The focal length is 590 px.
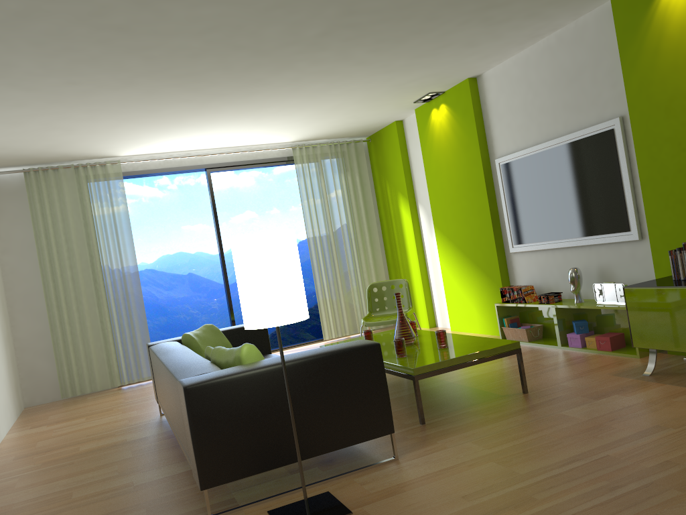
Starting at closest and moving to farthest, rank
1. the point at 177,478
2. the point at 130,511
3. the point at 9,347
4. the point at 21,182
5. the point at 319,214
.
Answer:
the point at 130,511 < the point at 177,478 < the point at 9,347 < the point at 21,182 < the point at 319,214

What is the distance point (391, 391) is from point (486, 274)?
214 cm

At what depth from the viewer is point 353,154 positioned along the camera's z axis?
803 cm

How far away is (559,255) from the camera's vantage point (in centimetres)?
531

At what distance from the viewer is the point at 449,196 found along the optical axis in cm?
659

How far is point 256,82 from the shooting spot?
16.3 ft

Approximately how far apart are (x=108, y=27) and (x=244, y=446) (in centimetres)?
252

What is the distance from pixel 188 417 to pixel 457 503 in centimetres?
123

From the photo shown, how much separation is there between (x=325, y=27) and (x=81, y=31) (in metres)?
1.53

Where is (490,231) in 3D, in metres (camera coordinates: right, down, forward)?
(1.49, -0.27, 6.01)

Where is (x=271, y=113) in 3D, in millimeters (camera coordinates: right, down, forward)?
(-731, -1471, 6083)

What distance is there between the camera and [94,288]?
677 cm

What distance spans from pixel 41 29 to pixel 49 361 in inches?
172

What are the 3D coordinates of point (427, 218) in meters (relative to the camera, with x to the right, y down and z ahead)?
(1.03, -0.47, 7.30)

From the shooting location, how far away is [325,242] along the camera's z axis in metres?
7.81

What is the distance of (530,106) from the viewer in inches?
211

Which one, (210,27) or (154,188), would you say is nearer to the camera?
(210,27)

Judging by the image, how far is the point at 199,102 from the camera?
529 cm

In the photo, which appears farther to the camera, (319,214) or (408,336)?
(319,214)

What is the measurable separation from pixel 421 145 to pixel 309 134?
1415 mm

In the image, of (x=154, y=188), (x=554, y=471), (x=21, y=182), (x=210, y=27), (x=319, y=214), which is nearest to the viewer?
(x=554, y=471)

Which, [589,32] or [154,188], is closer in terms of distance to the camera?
[589,32]

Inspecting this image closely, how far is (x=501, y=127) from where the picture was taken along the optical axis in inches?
227
